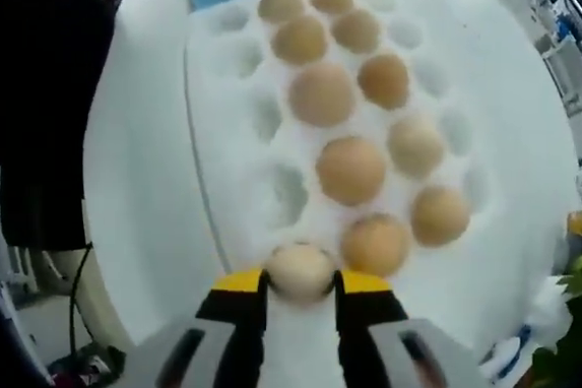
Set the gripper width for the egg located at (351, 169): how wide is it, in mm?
41

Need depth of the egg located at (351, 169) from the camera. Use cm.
12.0

